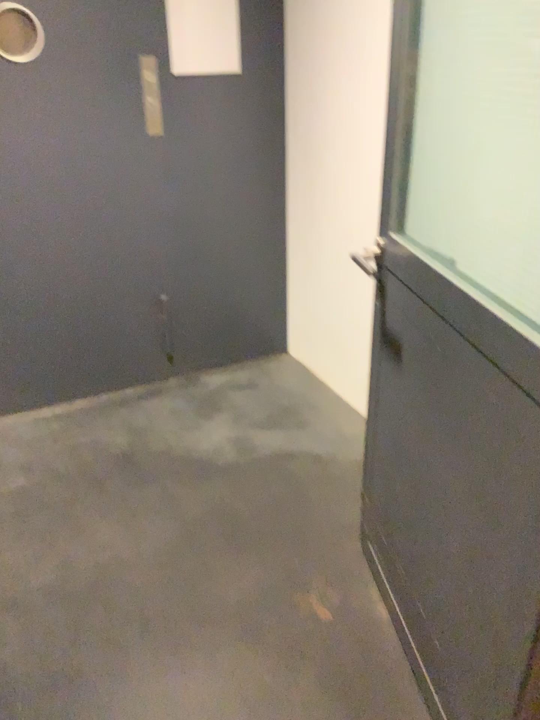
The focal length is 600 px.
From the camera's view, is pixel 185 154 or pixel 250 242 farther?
pixel 250 242

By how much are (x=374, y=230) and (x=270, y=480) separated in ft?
3.39

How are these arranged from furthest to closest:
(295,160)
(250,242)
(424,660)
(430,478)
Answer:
(250,242) > (295,160) > (424,660) > (430,478)

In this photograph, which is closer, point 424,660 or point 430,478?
point 430,478

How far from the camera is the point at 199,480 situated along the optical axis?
7.54ft

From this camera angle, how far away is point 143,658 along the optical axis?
1.61 m

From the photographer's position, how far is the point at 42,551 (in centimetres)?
198

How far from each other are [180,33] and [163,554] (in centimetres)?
200

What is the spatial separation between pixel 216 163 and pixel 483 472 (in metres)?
2.07

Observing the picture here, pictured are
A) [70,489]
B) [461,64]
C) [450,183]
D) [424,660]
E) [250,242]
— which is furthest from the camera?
[250,242]

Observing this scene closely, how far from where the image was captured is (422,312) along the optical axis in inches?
50.3

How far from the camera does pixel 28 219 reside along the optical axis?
2.48 m

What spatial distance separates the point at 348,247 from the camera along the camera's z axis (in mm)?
2521

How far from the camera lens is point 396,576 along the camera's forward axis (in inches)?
62.8

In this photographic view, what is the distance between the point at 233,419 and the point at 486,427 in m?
1.77

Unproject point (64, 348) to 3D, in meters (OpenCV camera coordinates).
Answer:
(-0.94, -0.02, 2.77)

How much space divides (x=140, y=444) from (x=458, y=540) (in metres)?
1.63

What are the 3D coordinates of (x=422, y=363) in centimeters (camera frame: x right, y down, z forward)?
(33, 2, 130)

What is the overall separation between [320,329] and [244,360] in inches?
20.1

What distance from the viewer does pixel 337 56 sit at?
2.33 metres

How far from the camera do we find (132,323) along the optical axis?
286 centimetres

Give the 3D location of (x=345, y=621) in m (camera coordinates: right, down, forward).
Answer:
(0.22, 0.76, 1.70)

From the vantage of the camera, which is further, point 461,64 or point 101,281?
point 101,281
